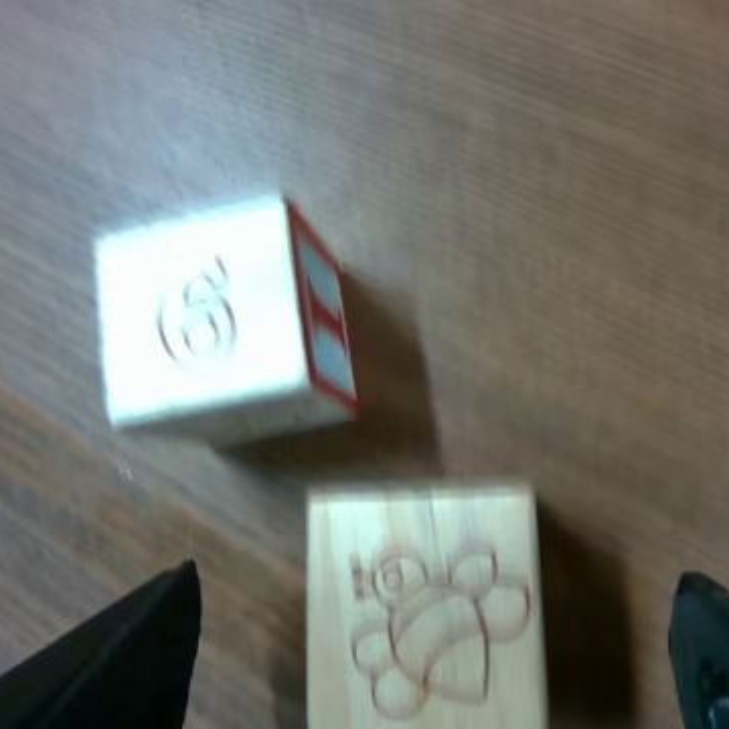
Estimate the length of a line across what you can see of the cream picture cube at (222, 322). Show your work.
Physical size ≈ 3.6 cm
Endpoints: (103, 340), (341, 306)
Apparent size = √((341 − 103)² + (340 − 306)²) = 240 px
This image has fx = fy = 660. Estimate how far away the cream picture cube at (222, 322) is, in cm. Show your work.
Distance from the camera = focal length × physical size / apparent size = 660 × 3.6 / 240 = 9.9 cm
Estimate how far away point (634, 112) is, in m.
0.124
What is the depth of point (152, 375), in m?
0.093
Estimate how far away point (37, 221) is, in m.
0.137
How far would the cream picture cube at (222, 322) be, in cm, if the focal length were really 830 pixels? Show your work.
Distance from the camera = focal length × physical size / apparent size = 830 × 3.6 / 240 = 12.4 cm
